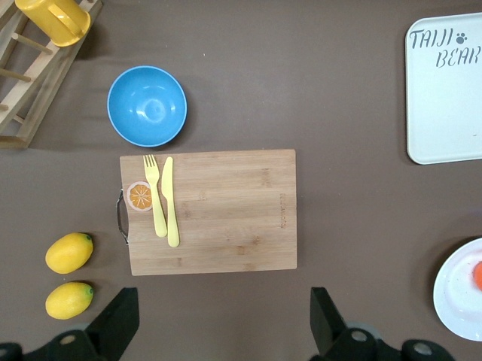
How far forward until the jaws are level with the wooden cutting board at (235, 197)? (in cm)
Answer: 39.5
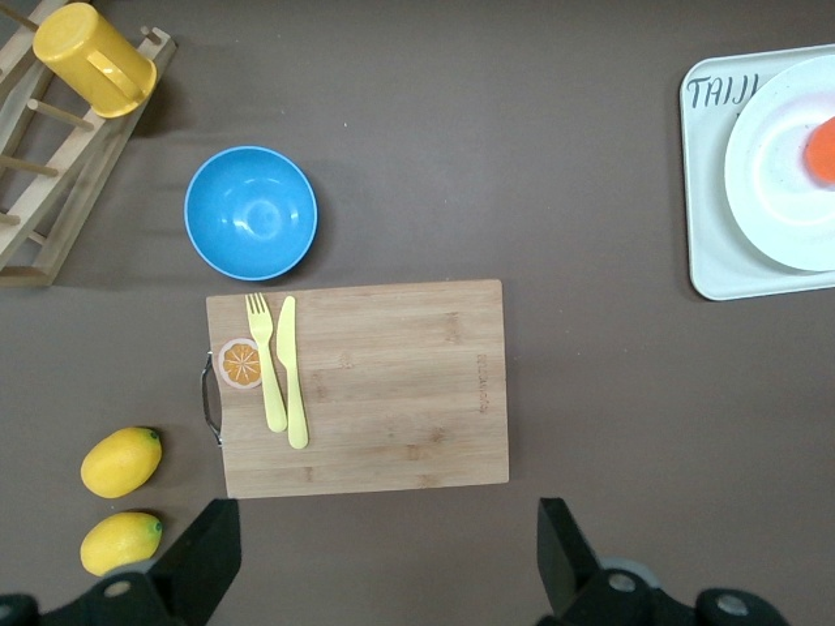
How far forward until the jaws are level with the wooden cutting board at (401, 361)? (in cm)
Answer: 40.6
